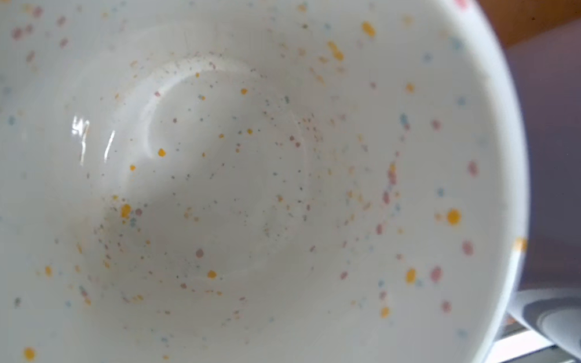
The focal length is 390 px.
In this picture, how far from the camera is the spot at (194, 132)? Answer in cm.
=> It's roughly 12.3 cm from the lens.
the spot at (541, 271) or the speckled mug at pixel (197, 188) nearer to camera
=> The spot at (541, 271) is closer.
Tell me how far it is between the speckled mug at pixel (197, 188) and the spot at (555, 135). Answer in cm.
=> 9.0 cm
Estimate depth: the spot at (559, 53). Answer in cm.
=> Somewhere near 10.6 cm.
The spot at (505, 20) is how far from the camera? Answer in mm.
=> Roughly 168 mm.
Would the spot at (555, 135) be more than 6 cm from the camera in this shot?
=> yes
